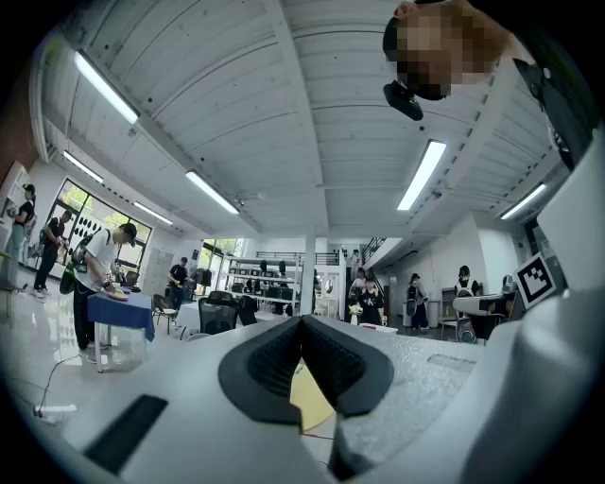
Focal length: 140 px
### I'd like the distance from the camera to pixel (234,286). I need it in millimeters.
Approximately 3335 mm.

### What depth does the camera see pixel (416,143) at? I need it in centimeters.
126 cm, roughly.

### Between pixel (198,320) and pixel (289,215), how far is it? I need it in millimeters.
My estimate is 2891 mm.

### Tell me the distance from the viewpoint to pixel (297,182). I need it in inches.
Somewhere near 89 in.

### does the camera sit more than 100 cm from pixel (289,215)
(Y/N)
Y

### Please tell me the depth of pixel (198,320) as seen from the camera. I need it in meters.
About 2.08 m.

